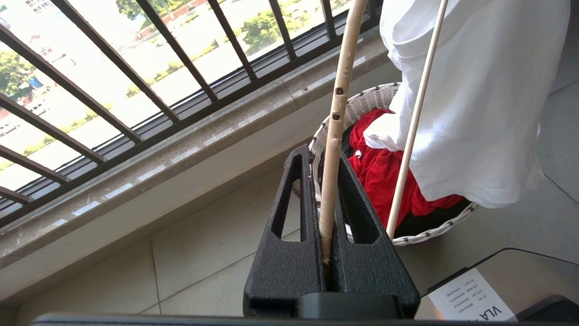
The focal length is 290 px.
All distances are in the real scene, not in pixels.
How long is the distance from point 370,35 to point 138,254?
4.055ft

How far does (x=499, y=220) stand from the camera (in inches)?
36.93

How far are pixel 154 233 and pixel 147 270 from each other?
0.487 feet

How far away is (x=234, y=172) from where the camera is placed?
1140 mm

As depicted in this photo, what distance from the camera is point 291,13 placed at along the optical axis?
90.8cm

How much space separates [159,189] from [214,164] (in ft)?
0.70

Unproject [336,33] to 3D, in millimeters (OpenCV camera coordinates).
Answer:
(151, -430, 940)

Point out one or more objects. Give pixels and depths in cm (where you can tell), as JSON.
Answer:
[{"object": "cream hanger", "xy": [337, 100]}, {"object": "white garment", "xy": [474, 90]}, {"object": "white laundry basket", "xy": [367, 97], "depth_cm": 79.7}, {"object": "red garment", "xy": [379, 172], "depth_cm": 65.2}]

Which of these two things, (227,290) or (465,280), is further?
(227,290)

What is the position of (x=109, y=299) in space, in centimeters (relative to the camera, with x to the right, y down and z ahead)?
(-71.2, 51.7, 115.2)

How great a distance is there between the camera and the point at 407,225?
64.4 centimetres

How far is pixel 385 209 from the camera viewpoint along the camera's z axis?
63.8 cm

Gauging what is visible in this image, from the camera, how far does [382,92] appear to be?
789 millimetres

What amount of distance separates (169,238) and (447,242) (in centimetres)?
104.3

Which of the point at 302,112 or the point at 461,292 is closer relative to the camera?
the point at 461,292

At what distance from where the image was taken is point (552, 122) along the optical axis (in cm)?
104.2

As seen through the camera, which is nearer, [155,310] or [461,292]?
[461,292]

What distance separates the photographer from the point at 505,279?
582mm
